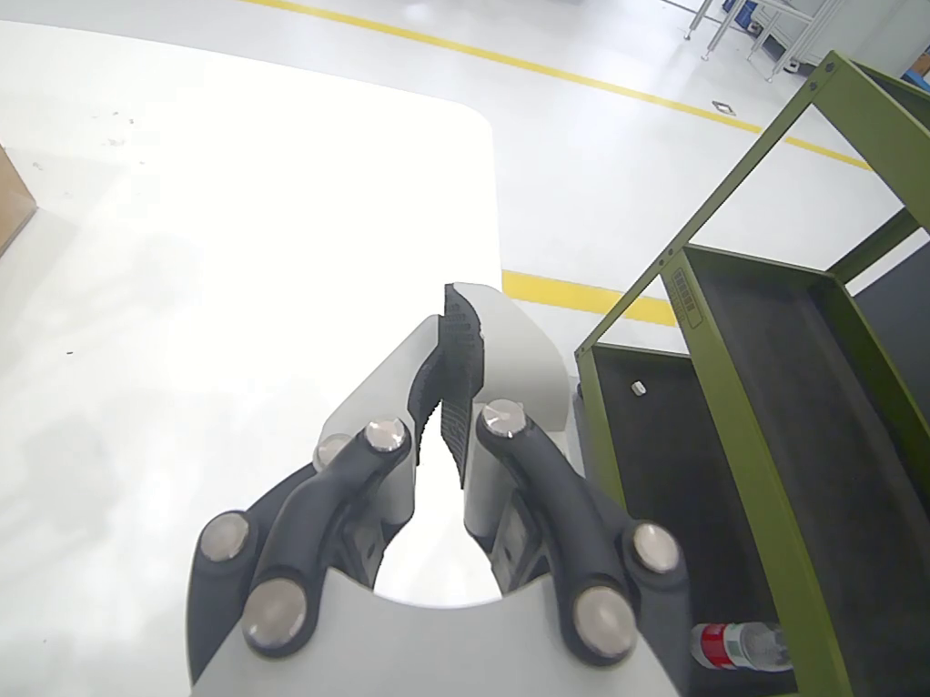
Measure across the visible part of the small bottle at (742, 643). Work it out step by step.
Real size ~ 6.3 cm
Opposite edges: (742, 622), (742, 668)
Size in the image = 668 - 622 = 46 px
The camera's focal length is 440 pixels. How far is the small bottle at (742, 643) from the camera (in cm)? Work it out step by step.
Distance from the camera = focal length * real size / size in the image = 440 * 6.3 / 46 = 60.3 cm
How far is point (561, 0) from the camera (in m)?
2.74
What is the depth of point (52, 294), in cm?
29.9
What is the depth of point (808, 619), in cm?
42.5
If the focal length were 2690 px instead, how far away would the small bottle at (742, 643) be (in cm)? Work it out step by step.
Distance from the camera = focal length * real size / size in the image = 2690 * 6.3 / 46 = 368.4 cm
